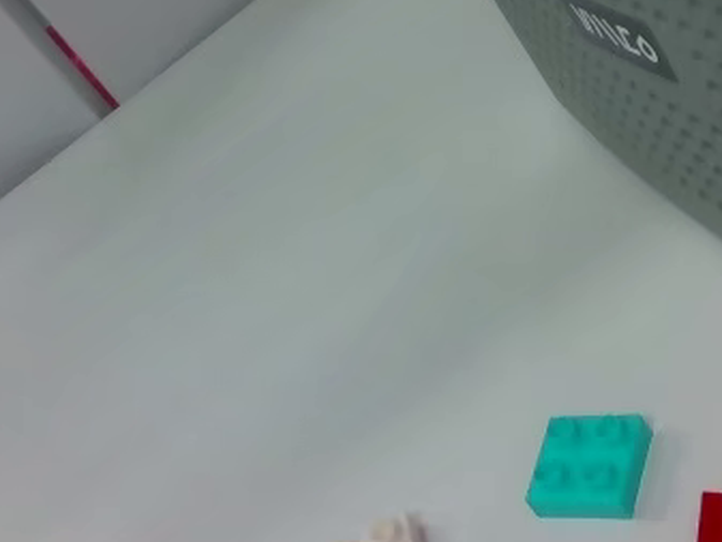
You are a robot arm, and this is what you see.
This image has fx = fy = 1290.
more distant of the point at (453, 285) / the point at (118, 223): the point at (118, 223)
more distant of the point at (174, 380) / the point at (208, 65): the point at (208, 65)
the point at (301, 298) depth: 54.7 centimetres
distance between the point at (453, 285) and the point at (118, 223): 25.4 centimetres
the point at (234, 360) depth (from camera): 54.4 centimetres
the point at (410, 121) distance from viewpoint: 59.6 centimetres
